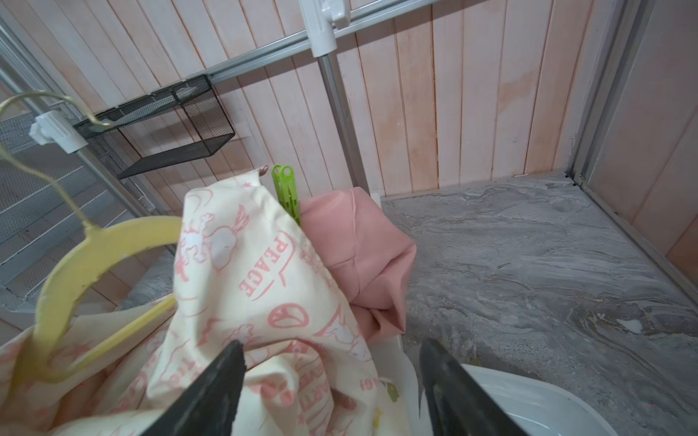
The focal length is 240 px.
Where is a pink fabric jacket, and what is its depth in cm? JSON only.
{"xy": [366, 253], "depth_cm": 24.9}
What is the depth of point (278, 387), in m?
0.154
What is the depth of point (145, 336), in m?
0.215
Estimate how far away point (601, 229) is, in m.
0.414
